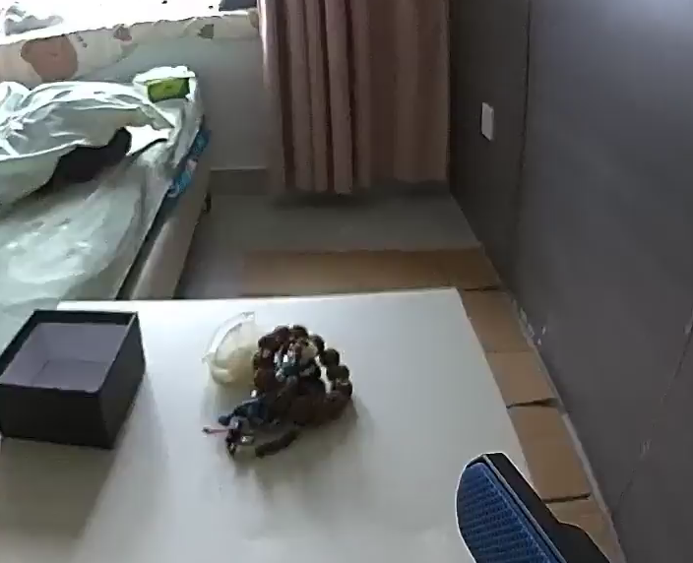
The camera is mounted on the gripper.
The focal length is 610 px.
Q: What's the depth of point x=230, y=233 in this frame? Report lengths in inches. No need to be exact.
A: Somewhere near 70 in.
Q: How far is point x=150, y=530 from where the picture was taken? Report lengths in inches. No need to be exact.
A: I'd say 14 in.
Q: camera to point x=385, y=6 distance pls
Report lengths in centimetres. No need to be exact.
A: Maybe 168 cm.
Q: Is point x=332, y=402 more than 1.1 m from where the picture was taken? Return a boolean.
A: false
